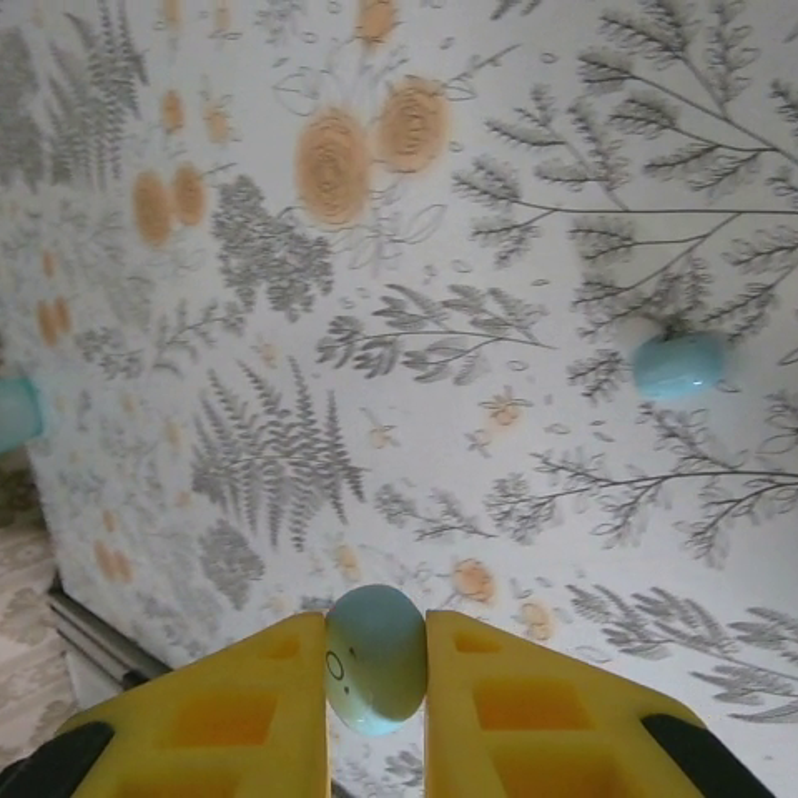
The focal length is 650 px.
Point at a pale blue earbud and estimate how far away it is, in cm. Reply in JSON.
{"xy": [376, 660], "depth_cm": 8.6}
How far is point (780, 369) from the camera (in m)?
0.15
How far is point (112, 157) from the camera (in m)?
0.36
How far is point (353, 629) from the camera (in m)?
0.09
